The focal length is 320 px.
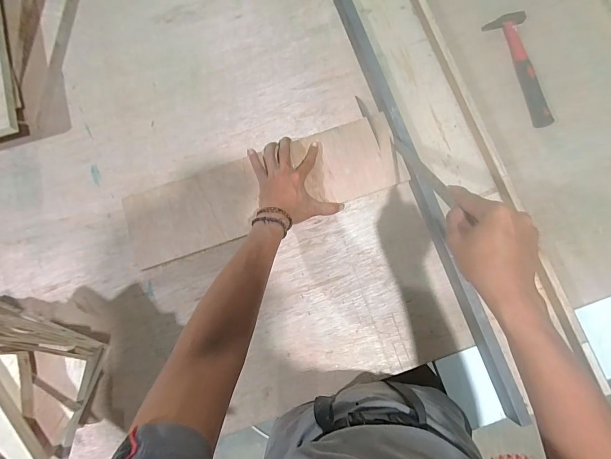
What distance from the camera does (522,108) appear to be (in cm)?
63.1

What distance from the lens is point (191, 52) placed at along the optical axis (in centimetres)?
66.3

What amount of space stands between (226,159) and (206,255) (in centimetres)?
18.5

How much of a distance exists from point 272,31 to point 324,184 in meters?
0.35

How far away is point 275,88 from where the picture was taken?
25.39 inches

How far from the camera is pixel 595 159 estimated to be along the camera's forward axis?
614mm

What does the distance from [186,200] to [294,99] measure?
0.29 meters

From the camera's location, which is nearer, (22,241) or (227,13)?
(22,241)

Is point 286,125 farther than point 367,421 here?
Yes

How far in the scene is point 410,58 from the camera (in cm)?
63.7

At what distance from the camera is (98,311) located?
58.8 centimetres

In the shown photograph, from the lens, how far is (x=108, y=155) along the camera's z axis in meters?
0.62

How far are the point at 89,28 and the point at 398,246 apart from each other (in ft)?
2.47

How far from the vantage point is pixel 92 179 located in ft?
2.03

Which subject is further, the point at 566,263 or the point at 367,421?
the point at 566,263

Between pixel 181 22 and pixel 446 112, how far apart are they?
1.904 ft

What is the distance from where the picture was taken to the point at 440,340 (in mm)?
556

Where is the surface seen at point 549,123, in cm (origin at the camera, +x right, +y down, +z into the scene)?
(47.0, -20.4, 61.8)

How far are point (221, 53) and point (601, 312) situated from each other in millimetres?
867

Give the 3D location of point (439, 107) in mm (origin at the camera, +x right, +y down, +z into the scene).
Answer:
(259, -236, 619)

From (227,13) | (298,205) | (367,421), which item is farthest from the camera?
(227,13)

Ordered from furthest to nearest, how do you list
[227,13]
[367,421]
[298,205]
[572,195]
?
1. [227,13]
2. [572,195]
3. [298,205]
4. [367,421]

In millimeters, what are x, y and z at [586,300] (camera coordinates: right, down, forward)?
(495, 126, 565)
